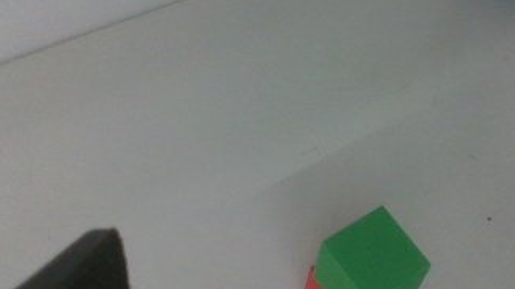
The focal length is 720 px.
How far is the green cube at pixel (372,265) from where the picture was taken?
436 mm
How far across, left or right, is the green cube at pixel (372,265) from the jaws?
right by 22 mm
